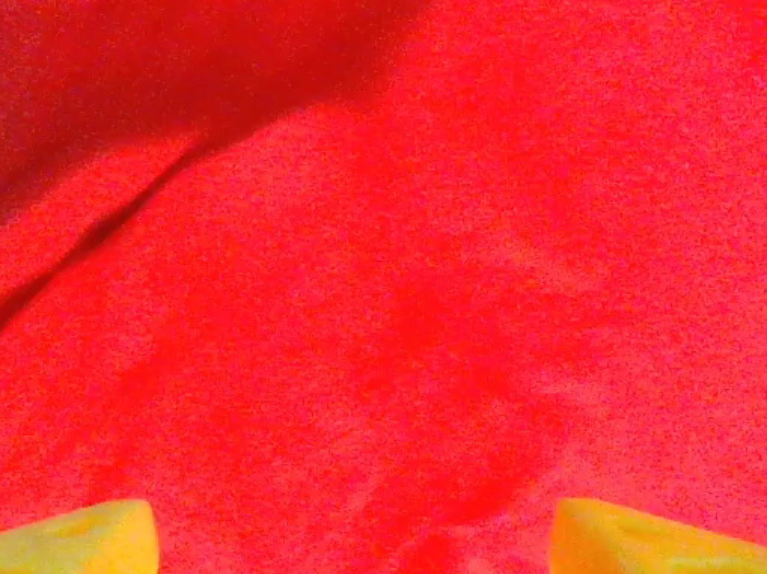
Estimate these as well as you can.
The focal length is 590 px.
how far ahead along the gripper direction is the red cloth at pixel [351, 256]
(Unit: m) about 0.088 meters
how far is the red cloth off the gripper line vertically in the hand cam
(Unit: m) 0.013 meters up
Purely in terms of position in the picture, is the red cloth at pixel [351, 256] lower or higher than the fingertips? higher
